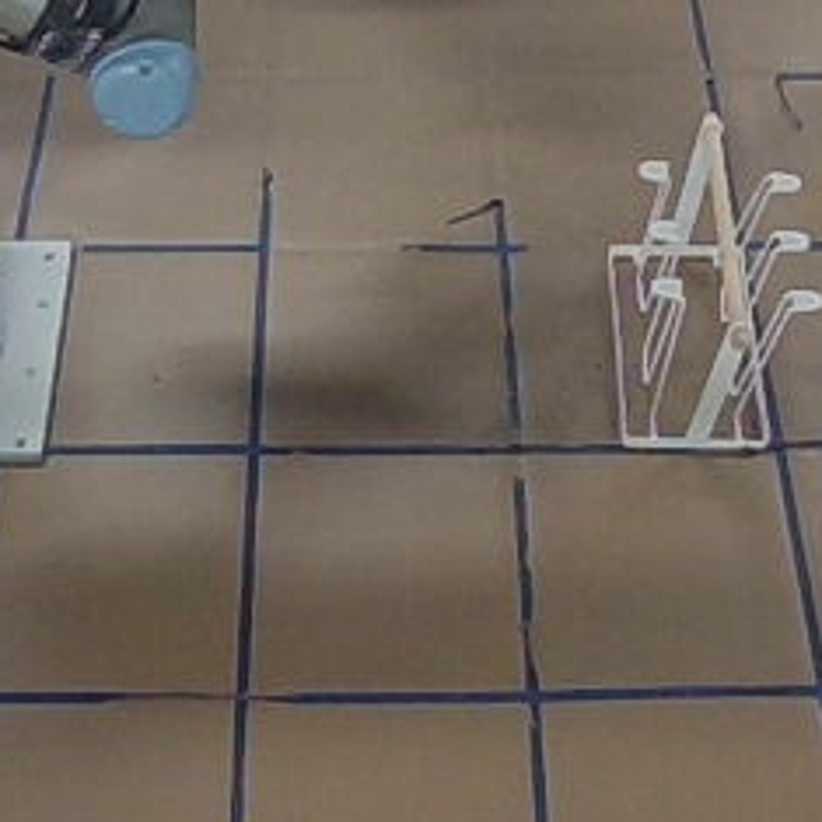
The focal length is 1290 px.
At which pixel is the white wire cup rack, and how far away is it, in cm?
(711, 365), 107.3 cm
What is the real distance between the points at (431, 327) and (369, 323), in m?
0.06
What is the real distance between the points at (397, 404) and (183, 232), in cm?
29.9
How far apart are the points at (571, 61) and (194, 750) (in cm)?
86.6
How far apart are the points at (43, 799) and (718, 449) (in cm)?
65.6
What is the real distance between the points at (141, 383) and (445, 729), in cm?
44.2
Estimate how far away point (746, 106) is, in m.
1.39
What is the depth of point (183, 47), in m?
0.93
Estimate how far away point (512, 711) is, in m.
1.05
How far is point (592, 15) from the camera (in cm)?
145.8
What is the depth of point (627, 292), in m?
1.26
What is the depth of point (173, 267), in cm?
128.5
